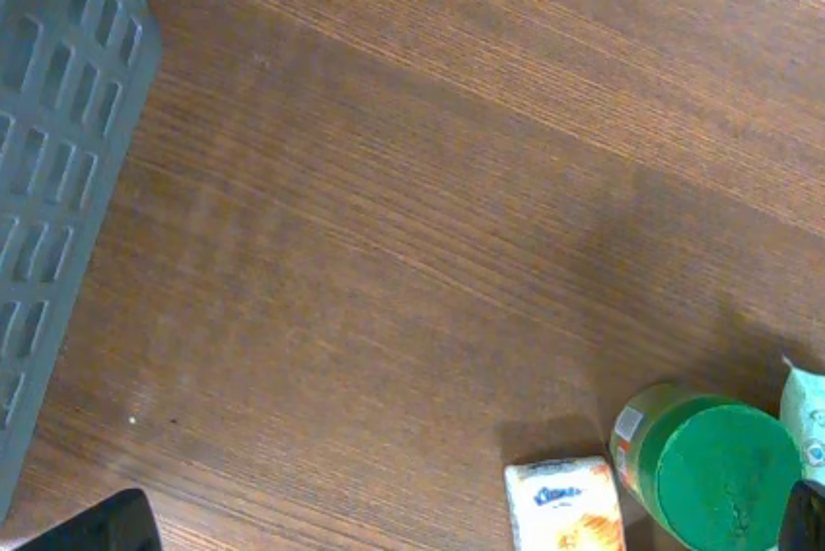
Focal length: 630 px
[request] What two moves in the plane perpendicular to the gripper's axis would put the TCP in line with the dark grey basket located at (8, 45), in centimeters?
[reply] It's 16.9 centimeters to the left and 5.4 centimeters up in the gripper's frame.
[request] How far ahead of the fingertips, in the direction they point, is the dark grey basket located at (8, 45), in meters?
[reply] 0.173 meters more.
